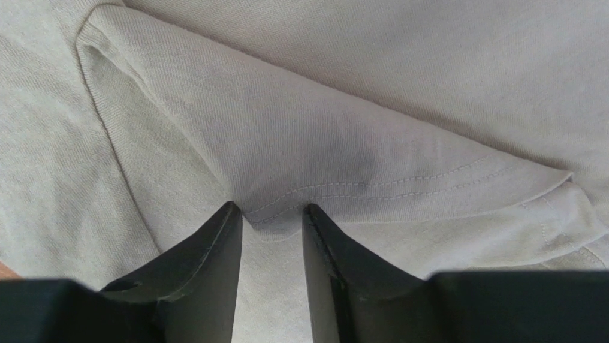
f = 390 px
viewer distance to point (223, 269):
0.09 m.
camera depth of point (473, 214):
0.16 m.
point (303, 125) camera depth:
0.13 m.
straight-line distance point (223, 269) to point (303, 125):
0.06 m.
